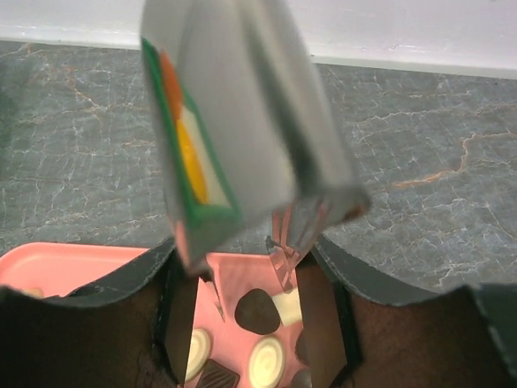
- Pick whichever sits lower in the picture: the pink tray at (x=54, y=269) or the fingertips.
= the pink tray at (x=54, y=269)
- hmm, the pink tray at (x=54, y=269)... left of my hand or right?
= left
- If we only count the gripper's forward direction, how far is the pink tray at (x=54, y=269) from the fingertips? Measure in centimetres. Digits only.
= 4.5
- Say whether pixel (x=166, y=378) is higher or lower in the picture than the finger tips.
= lower
